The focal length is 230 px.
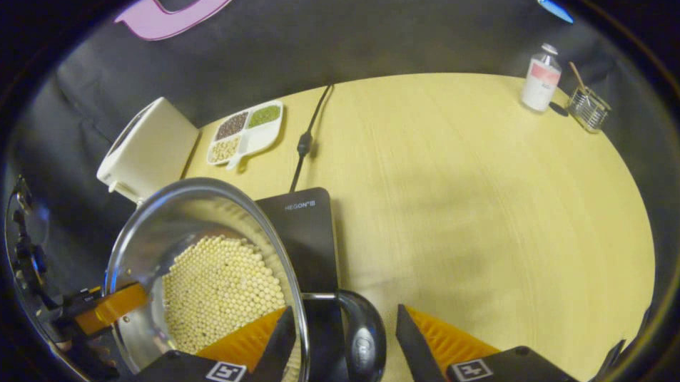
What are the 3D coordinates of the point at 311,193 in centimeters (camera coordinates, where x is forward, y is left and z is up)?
(24.3, 3.0, -0.3)

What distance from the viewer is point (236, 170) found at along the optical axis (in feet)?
1.163

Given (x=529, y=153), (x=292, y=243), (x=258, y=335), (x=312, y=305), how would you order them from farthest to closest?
(x=529, y=153) > (x=292, y=243) > (x=312, y=305) > (x=258, y=335)

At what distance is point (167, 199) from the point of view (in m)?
0.186

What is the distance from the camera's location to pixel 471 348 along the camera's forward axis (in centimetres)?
7.0

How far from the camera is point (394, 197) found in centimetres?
26.5

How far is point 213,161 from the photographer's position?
1.250ft

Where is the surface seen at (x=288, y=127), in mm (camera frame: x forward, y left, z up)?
(389, 91, 131)

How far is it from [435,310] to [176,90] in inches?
25.25

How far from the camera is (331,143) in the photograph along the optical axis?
1.111 ft

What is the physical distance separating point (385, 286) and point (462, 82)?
0.473 m

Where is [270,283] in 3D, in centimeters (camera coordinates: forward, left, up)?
(17.6, 6.2, -8.9)

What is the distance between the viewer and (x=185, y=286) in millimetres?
198

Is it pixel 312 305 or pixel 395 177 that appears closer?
pixel 312 305

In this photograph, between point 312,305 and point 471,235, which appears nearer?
point 312,305

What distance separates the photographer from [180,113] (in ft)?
1.307

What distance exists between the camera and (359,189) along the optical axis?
0.281m

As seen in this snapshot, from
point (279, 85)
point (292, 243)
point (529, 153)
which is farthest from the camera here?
point (279, 85)

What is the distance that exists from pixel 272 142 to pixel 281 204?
17.2 cm

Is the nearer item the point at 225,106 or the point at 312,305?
the point at 312,305

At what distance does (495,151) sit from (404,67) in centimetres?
28.6

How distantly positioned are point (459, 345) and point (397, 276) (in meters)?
0.136

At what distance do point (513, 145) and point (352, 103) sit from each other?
0.286 m
